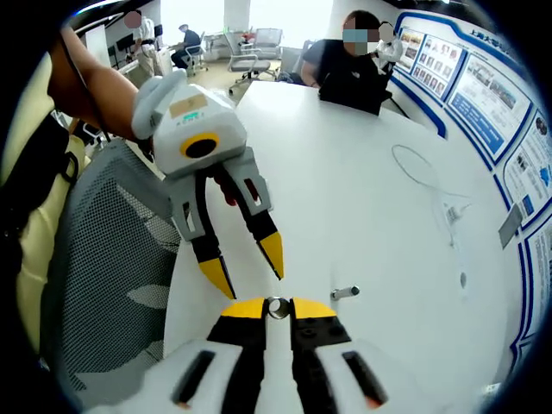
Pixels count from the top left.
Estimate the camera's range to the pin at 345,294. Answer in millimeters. The depth of the pin at 345,294 is 186 millimeters.
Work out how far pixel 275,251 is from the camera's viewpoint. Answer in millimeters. From the viewpoint of this photo, pixel 275,251 is 165 millimeters away.
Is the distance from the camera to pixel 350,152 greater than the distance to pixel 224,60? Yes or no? No
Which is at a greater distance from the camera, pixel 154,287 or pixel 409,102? Ranking pixel 154,287 and pixel 409,102 by depth, the farther comes out as pixel 409,102.
